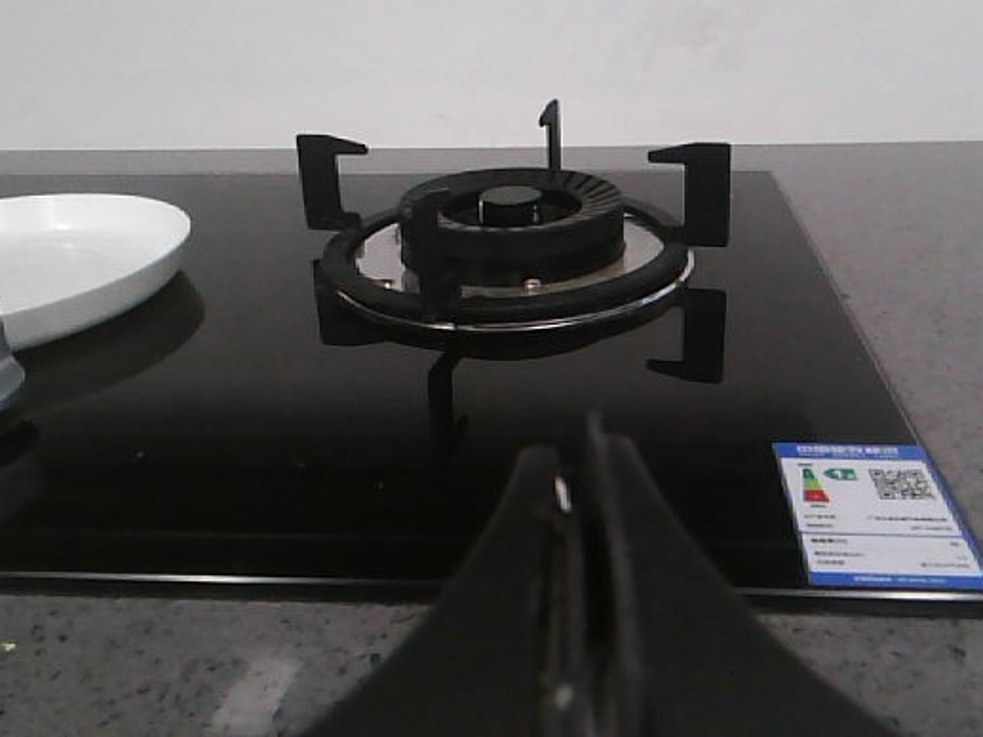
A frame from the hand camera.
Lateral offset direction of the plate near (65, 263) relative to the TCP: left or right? left
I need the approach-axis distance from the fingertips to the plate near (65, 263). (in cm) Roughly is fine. 34 cm
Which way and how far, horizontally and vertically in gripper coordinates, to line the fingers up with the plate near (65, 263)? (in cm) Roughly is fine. 25 cm to the left and 10 cm down
